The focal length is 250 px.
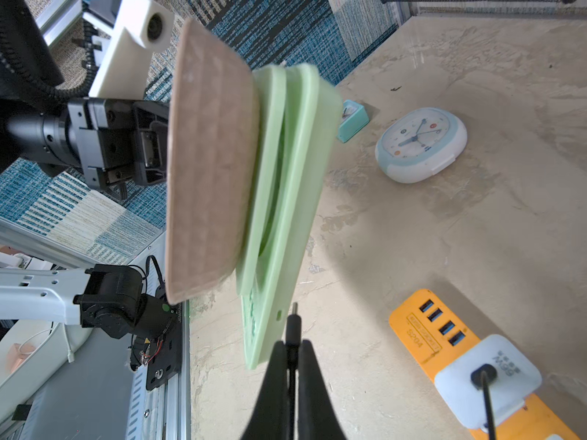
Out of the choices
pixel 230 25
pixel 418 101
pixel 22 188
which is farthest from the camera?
pixel 22 188

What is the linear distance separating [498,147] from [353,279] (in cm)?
22.9

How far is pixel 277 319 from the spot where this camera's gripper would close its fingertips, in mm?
61

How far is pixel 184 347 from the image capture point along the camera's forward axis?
1.388ft

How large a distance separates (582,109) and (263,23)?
53.8cm

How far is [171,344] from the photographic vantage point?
1.417 ft

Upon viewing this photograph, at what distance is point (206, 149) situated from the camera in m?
0.098

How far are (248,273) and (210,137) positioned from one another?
7.4cm

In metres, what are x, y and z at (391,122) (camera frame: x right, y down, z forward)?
(0.166, -0.154, 0.416)

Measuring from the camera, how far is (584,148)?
24.4 cm

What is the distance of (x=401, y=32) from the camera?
544 mm

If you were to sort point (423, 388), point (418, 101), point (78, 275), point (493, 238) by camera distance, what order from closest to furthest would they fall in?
point (423, 388) → point (493, 238) → point (78, 275) → point (418, 101)

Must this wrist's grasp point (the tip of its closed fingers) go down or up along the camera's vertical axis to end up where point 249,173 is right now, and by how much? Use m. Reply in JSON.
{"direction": "up", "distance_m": 0.071}

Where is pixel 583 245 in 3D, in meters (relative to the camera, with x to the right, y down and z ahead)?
(0.249, 0.020, 0.209)

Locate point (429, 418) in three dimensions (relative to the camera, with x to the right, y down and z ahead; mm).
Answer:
(115, 157, 210)

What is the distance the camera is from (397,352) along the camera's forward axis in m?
0.247

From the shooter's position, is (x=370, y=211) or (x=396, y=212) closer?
(x=396, y=212)

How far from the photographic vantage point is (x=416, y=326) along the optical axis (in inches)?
8.74

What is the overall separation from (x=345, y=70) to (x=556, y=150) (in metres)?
0.498

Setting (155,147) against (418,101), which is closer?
(155,147)

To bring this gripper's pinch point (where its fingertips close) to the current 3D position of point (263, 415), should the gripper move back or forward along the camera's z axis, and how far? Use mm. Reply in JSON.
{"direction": "back", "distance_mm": 33}

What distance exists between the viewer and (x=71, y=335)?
583 mm

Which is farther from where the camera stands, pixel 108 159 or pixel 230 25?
pixel 230 25

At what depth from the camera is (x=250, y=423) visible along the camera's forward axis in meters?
0.062

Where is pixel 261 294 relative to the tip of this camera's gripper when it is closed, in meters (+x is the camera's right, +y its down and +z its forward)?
(-0.021, -0.008, 0.053)

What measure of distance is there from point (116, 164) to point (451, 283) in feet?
1.070

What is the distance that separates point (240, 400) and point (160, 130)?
30.4 cm
